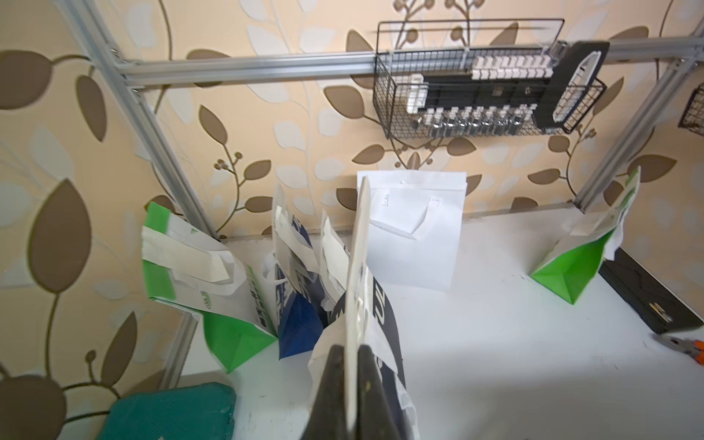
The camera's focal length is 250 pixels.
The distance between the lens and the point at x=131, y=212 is 0.462 meters.
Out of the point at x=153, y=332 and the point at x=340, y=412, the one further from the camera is the point at x=153, y=332.
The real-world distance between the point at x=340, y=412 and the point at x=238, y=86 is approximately 0.577 meters.
